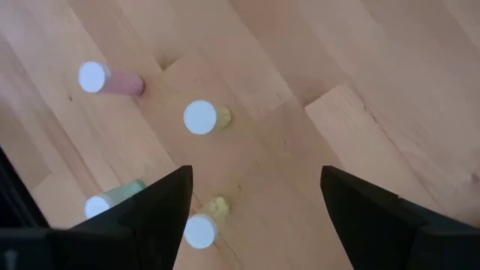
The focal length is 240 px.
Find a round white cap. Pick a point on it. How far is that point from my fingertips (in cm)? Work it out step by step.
Where the fingertips would meet: at (262, 175), depth: about 10.9 cm
Round white cap: at (94, 73), depth: about 20.1 cm
Forward = object depth - fingertip depth = 20.1 - 10.9 = 9.2 cm
Right of the fingertips: about -13.1 cm
Down from the fingertips: about -6.9 cm
Total distance = sqrt(forward^2 + right^2 + down^2) = sqrt(9.2^2 + (-13.1)^2 + (-6.9)^2) = 17.4 cm
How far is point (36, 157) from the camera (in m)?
0.294
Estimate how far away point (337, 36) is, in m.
0.218
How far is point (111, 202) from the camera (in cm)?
21.1
